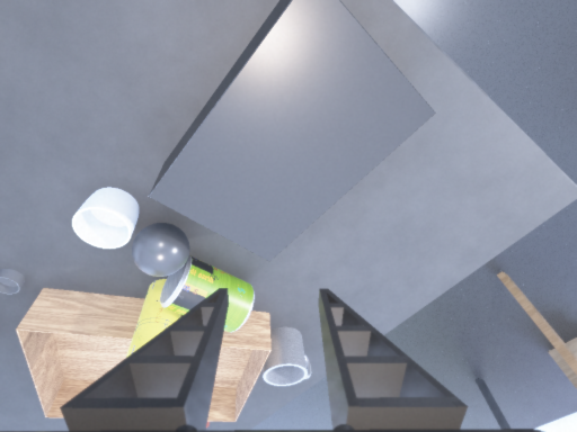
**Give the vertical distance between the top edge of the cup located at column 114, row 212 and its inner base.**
roughly 36 millimeters

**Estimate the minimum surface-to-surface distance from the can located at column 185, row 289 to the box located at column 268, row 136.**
roughly 89 millimeters

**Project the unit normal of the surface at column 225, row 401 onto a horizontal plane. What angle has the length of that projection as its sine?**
roughly 90°

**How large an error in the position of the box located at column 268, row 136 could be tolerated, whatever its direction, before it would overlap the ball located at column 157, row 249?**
roughly 57 millimeters

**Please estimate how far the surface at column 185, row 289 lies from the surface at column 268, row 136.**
roughly 229 millimeters

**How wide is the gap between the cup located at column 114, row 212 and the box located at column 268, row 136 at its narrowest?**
roughly 62 millimeters

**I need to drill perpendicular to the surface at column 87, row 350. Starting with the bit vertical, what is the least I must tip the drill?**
roughly 0°

